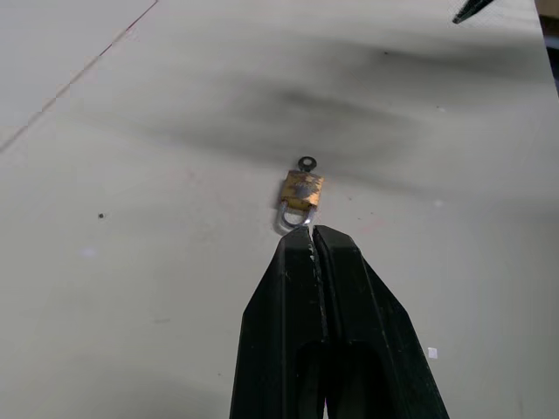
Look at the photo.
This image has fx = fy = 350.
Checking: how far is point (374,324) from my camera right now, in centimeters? Roughly 6.1 centimeters from the viewpoint.
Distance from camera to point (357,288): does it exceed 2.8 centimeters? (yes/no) yes
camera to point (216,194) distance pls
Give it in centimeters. Approximately 21.0 centimeters.
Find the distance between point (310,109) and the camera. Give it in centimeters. 25.8 centimeters.
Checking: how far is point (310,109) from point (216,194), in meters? Roughly 0.103 meters in a straight line.
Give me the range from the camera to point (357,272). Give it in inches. Depth: 2.8 inches.
